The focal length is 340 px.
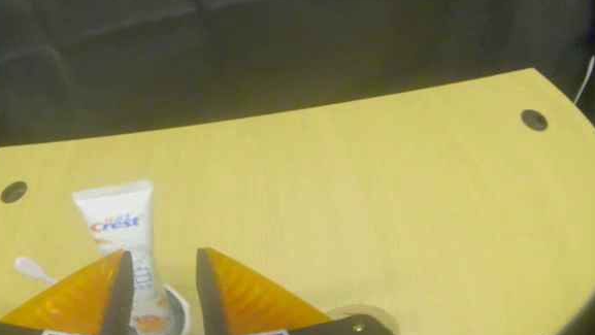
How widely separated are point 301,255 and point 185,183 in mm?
187

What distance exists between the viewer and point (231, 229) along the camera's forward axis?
1.150 ft

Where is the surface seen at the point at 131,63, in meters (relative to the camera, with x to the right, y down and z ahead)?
(-0.254, -0.184, 0.440)

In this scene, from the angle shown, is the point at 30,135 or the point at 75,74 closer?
the point at 75,74

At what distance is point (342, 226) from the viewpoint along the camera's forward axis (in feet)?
1.15

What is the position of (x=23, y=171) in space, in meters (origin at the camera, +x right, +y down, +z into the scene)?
(-0.440, 0.029, 0.405)

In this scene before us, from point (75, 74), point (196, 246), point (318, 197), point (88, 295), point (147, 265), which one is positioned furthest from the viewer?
point (75, 74)

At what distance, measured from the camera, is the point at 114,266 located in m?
0.12

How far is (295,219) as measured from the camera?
0.36 m

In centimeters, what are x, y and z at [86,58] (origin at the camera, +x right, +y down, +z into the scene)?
(-32.8, -19.4, 41.4)

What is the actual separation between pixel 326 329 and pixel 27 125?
0.68 meters

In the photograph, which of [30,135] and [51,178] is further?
[30,135]

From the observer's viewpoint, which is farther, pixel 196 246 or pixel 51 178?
pixel 51 178

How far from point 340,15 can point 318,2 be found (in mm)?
43

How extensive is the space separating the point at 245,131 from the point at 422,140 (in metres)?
0.26

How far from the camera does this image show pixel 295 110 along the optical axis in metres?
0.53

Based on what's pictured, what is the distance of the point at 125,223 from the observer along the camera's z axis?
0.15m

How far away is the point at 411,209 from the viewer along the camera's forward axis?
1.177 feet

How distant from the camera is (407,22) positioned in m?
0.47

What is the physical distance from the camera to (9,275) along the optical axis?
0.851 feet

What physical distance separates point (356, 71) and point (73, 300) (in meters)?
0.52

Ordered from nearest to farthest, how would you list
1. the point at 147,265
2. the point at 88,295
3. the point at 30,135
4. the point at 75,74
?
the point at 88,295 < the point at 147,265 < the point at 75,74 < the point at 30,135

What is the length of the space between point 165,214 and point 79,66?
0.32 metres
